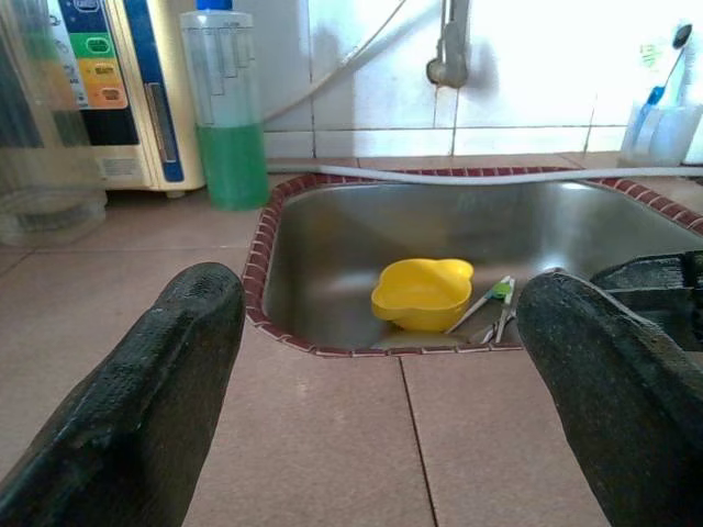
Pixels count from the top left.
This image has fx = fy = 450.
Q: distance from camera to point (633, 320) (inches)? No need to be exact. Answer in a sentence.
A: The distance between the lens and point (633, 320) is 3 in.
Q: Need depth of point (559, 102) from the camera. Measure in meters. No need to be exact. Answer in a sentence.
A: In this image, the depth of point (559, 102) is roughly 0.58 m.
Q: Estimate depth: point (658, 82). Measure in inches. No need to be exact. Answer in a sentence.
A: The distance between the lens and point (658, 82) is 19 in.
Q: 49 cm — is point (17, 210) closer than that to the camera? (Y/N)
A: Y
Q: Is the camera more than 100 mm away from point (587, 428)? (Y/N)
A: N
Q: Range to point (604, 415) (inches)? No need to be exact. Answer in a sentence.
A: Point (604, 415) is at a depth of 3 in.
